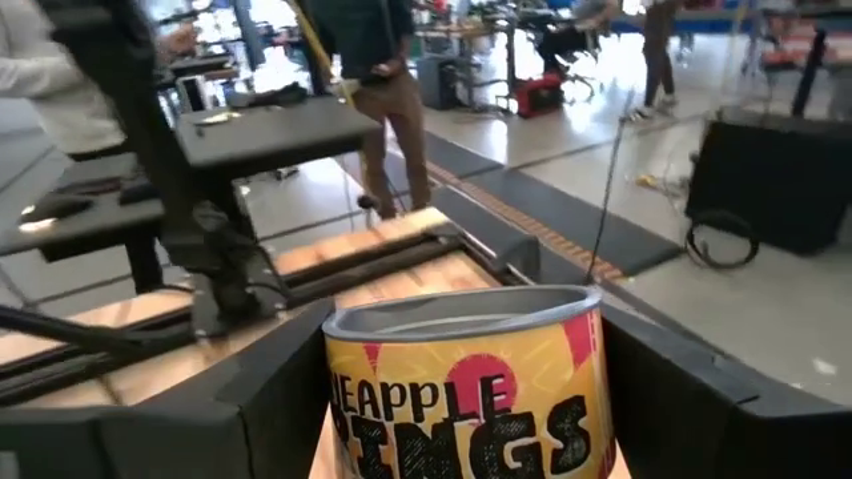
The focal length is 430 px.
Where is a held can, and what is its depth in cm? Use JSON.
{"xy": [467, 386], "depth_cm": 7.2}
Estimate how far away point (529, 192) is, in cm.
295.1
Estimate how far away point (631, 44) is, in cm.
431.5
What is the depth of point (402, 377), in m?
0.073
